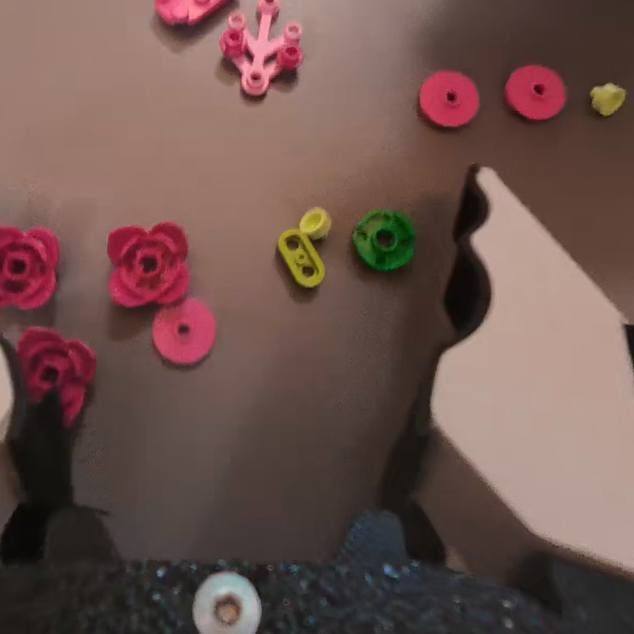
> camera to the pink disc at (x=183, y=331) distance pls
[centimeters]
14.8
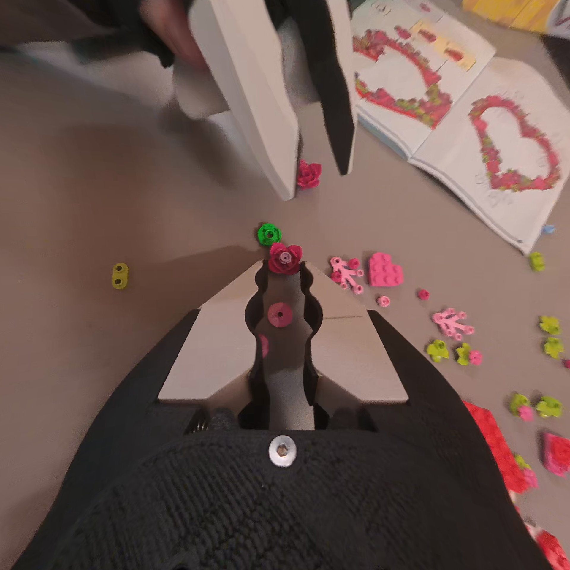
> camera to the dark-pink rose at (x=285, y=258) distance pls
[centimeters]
14.8
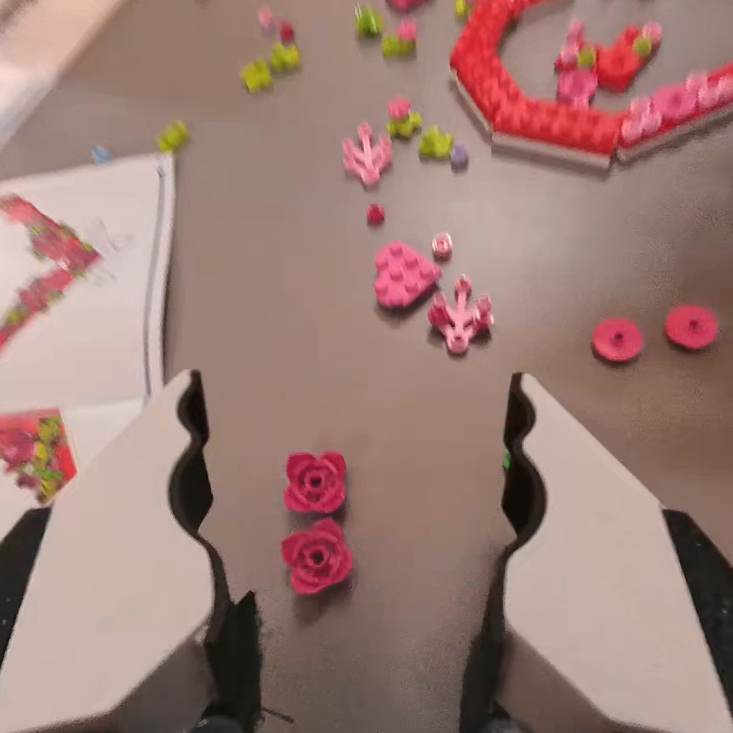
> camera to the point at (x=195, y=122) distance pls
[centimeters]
28.1
